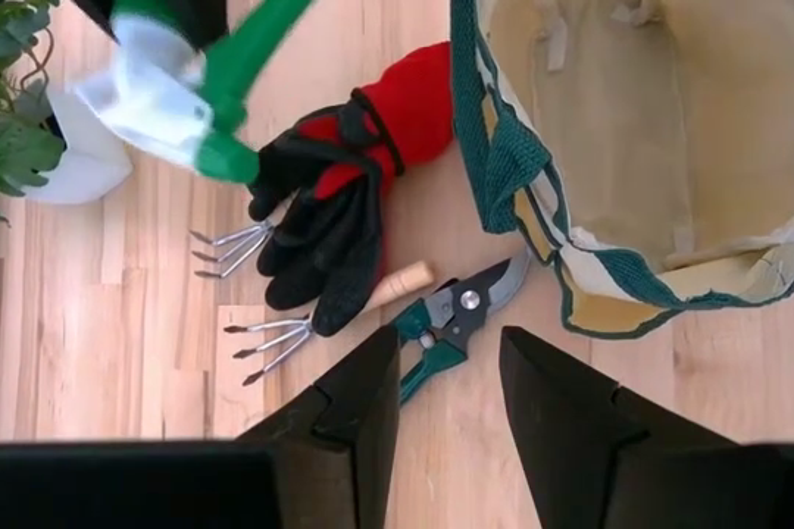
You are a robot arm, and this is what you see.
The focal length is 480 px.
In the gripper frame, the vertical correction needed to align with the white pot @ (x=93, y=168) is 4 millimetres up.
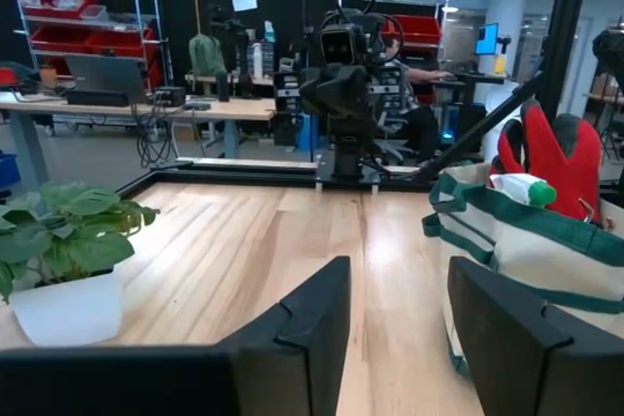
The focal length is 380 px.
In the gripper frame, the vertical correction needed to align with the white pot @ (x=68, y=312) is 122 millimetres down.
